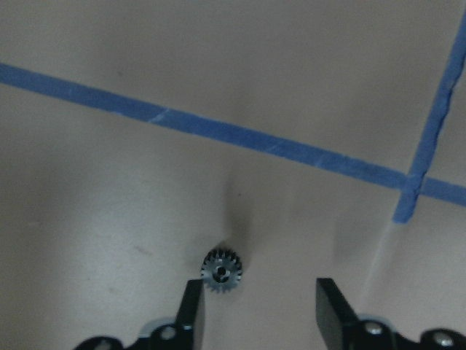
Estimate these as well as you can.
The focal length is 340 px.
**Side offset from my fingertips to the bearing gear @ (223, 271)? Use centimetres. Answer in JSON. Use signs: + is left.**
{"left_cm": 1.8}

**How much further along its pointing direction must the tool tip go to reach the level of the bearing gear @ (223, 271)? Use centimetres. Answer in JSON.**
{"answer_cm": 3.2}

